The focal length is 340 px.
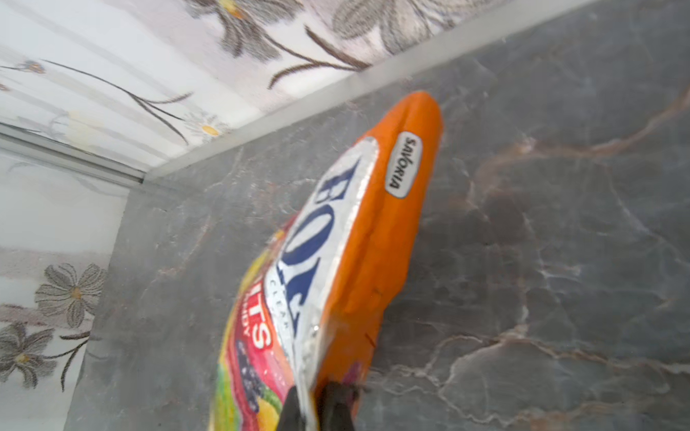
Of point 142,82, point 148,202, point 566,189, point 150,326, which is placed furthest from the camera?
point 148,202

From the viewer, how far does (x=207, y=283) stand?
0.285 meters

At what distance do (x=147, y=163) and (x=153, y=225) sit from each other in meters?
0.130

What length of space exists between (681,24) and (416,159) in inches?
3.78

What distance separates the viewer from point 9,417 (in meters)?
0.475

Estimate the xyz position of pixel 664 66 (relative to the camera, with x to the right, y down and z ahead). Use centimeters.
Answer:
(9.9, -4.4, 12.0)

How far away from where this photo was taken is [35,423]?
49.5 cm

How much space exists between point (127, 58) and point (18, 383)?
52.3 cm

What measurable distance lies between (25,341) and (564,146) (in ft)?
2.320

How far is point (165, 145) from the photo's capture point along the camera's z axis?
430 mm

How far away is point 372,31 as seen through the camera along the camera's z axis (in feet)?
0.695

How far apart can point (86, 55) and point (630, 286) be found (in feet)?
1.267

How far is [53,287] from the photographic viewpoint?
0.515 meters

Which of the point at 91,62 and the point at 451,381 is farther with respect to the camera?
the point at 91,62

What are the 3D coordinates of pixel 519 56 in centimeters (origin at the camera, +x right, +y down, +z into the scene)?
(7.1, -6.2, 15.3)

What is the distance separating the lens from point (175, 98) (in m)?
0.325

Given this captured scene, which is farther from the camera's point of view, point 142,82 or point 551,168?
point 142,82

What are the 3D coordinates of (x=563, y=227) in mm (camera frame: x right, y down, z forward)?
(73, 4, 127)

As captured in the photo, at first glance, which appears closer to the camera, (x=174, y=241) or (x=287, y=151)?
(x=287, y=151)

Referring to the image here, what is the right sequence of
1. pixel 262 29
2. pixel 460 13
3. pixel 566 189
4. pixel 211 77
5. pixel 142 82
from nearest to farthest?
pixel 566 189, pixel 460 13, pixel 262 29, pixel 211 77, pixel 142 82

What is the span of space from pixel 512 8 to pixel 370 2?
2.91 inches

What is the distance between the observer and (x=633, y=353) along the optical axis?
10.8 centimetres

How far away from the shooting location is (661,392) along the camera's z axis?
103 millimetres
